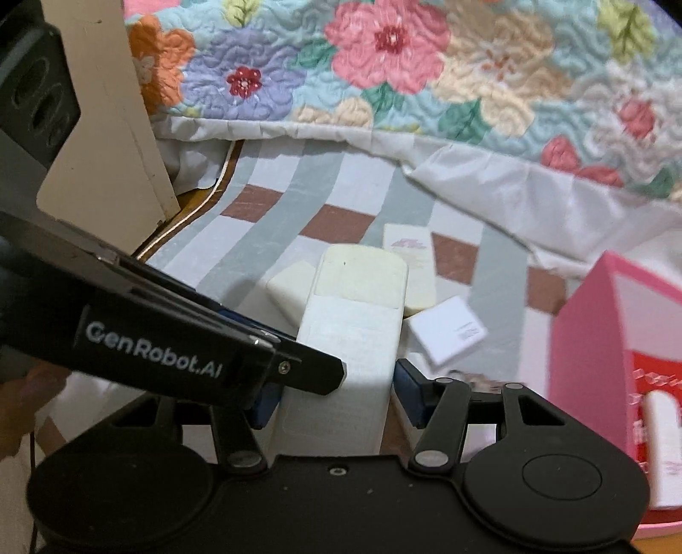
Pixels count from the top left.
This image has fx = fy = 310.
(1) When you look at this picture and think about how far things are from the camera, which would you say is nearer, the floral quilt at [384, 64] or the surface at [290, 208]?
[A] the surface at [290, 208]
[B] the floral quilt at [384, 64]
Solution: [B]
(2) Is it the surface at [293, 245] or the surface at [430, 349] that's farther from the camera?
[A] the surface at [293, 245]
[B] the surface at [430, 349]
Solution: [A]
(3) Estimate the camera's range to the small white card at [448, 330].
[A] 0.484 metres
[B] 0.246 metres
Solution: [B]
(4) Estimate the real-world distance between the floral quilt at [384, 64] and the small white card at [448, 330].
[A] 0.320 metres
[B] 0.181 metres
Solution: [A]
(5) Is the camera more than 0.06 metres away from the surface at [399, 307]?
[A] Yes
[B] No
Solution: [A]
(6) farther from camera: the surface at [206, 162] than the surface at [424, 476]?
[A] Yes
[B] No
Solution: [A]
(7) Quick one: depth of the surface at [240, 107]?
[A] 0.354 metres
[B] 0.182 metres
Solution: [A]
